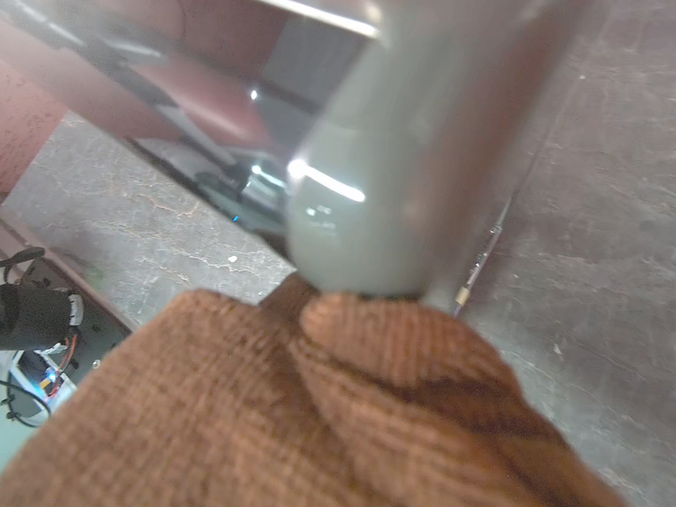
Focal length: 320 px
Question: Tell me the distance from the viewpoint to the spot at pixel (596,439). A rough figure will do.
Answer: 0.23 metres

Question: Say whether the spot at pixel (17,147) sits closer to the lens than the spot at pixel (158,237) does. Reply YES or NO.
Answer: NO

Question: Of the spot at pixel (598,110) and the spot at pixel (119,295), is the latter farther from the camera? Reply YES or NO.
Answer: YES

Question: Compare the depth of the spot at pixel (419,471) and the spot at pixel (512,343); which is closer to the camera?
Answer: The spot at pixel (419,471)

